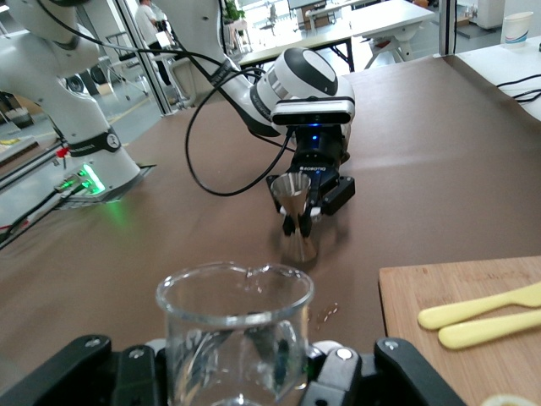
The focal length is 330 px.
What's the camera depth reading for the surface at x=494, y=55 in cm? Leave out the unit. 104.2
Say whether the surface at x=358, y=160 sits closer to the lens than the surface at x=160, y=131 does. Yes.
Determine whether the surface at x=257, y=339 is positioned at a distance of less than 6 centimeters from the camera. No.
Given the surface at x=275, y=117 and the surface at x=176, y=242, return the one farther from the camera. surface at x=176, y=242
Find the distance between the surface at x=21, y=271 and the camera. In cm, please. Leave out the unit. 64.9
What distance separates the surface at x=176, y=242 from the surface at x=358, y=160 in cm? Leave out the unit. 40.4
